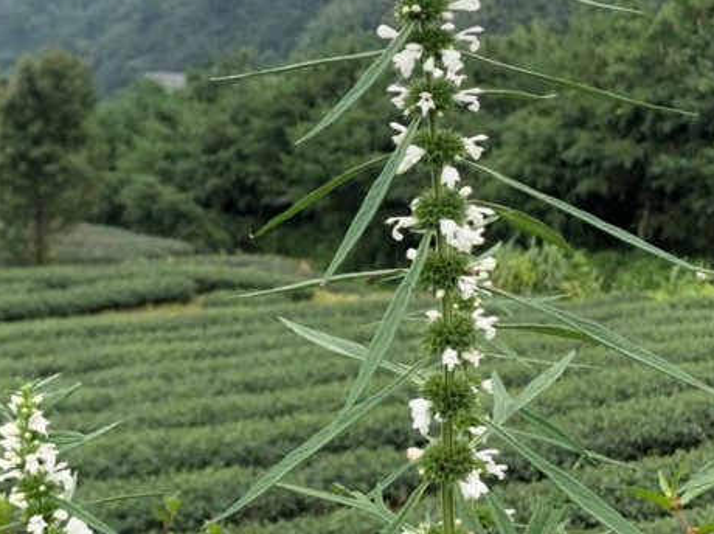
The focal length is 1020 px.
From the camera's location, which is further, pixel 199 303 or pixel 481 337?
pixel 199 303

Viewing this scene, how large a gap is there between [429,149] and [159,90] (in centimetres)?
4299

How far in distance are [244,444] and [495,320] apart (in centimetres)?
769

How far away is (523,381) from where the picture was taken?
33.3 feet

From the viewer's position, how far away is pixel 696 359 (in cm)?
1061

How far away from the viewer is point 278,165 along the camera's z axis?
3240 cm

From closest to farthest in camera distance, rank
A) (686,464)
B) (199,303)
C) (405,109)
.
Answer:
(405,109)
(686,464)
(199,303)

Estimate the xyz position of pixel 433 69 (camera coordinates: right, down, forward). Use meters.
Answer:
(0.11, -0.29, 1.48)

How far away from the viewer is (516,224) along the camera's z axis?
4.55 ft

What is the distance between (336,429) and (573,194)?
22505mm

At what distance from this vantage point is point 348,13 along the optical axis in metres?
65.6

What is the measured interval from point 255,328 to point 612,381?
6.89m

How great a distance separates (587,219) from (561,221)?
22.0 m

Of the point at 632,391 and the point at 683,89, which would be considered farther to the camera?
the point at 683,89

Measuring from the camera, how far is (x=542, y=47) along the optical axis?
28.2 m

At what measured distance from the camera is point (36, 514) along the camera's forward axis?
153 centimetres

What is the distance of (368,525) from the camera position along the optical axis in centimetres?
706

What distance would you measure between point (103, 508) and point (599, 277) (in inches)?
594

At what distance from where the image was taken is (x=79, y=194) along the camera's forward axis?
74.0 feet

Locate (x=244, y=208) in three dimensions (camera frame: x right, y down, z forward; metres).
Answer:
(-3.82, -1.98, 34.28)

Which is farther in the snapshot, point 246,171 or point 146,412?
point 246,171

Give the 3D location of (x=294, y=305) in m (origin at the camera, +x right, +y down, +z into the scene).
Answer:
(-1.09, 0.63, 17.63)

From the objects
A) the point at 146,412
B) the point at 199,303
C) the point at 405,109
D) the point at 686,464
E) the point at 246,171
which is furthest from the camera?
the point at 246,171
